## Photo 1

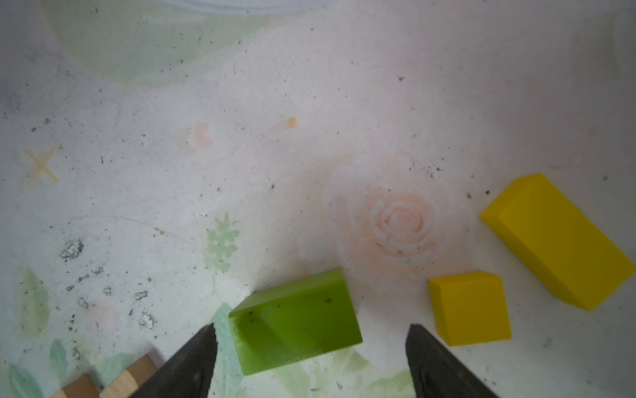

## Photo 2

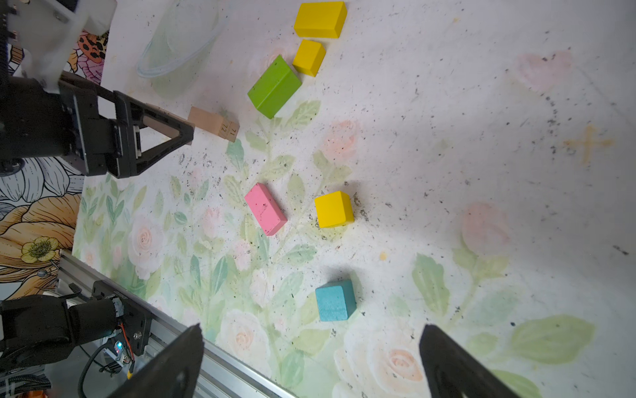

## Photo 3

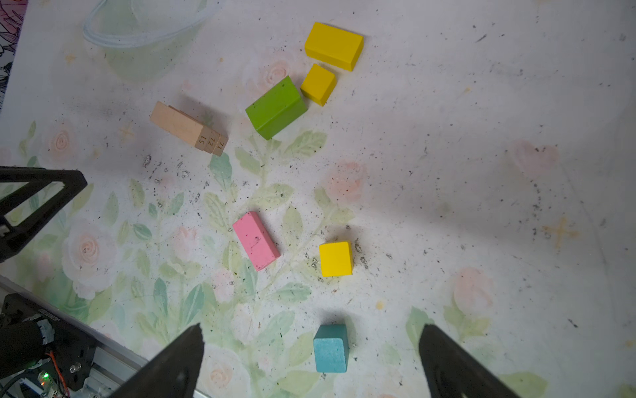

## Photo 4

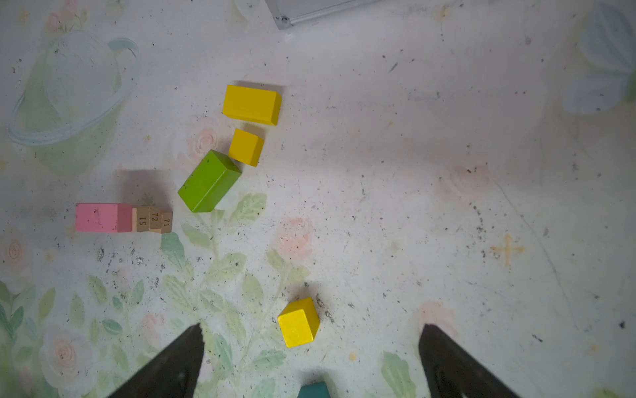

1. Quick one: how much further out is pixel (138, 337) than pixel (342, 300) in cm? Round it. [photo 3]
6 centimetres
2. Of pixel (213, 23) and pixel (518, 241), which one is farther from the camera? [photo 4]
pixel (213, 23)
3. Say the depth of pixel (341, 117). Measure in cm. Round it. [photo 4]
23 centimetres
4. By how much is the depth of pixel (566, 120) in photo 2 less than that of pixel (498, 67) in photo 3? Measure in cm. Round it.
5 centimetres
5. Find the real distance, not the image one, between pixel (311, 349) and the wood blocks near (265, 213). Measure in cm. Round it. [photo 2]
16 centimetres
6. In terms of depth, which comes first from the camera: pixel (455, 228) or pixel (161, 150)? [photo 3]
pixel (455, 228)
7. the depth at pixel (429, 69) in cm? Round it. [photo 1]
13 centimetres
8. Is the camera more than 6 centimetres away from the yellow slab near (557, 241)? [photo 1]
yes
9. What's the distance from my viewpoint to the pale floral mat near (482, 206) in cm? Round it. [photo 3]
22 centimetres
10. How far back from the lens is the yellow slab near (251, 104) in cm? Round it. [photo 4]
24 centimetres
